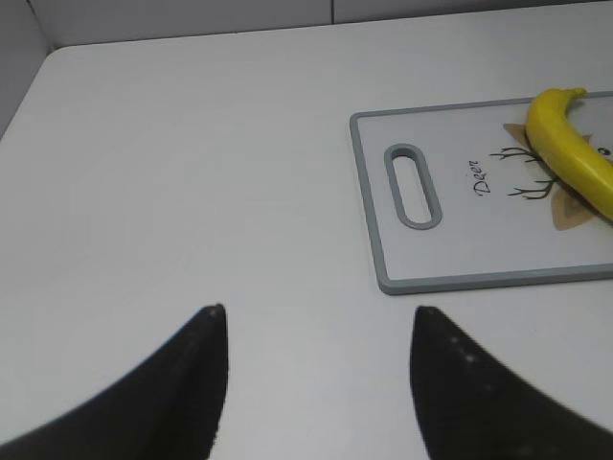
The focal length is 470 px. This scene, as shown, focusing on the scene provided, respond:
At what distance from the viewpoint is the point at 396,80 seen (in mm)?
566

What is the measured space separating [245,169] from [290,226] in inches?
3.59

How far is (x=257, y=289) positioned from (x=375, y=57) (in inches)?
14.10

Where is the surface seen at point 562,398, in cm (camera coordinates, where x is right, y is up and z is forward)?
(17.4, -12.5, 32.5)

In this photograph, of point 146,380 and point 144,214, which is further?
point 144,214

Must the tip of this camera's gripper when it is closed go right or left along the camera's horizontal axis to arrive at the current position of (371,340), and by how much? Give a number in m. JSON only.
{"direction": "right", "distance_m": 0.045}

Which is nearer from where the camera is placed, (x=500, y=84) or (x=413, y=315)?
(x=413, y=315)

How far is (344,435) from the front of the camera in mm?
316

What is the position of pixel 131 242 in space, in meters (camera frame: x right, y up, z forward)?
(-0.162, -0.025, 0.430)

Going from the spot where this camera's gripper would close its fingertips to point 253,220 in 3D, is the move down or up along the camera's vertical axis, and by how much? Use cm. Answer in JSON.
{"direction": "up", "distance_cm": 2.7}

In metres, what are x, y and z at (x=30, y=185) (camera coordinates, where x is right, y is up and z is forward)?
(-0.285, 0.031, 0.484)

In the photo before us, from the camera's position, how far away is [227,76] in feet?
1.942

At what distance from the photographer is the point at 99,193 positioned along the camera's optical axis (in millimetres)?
472

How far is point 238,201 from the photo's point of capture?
1.491 ft

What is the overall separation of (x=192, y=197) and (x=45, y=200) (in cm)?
14.6

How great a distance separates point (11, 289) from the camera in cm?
40.4

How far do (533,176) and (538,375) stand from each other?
19.3 centimetres

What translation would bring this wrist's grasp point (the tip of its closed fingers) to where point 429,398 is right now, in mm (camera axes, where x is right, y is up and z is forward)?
(24, -8, -16)

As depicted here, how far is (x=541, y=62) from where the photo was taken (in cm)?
57.2

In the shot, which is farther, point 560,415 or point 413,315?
point 413,315

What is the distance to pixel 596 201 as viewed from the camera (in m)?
0.406

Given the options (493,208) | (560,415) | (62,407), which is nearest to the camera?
(560,415)

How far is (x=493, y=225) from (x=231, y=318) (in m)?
0.238

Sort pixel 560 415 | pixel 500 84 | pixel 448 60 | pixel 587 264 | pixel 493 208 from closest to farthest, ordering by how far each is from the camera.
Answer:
pixel 560 415 → pixel 587 264 → pixel 493 208 → pixel 500 84 → pixel 448 60

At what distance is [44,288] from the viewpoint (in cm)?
40.3

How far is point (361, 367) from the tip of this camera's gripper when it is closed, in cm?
24.1

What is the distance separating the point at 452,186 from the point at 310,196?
0.442ft
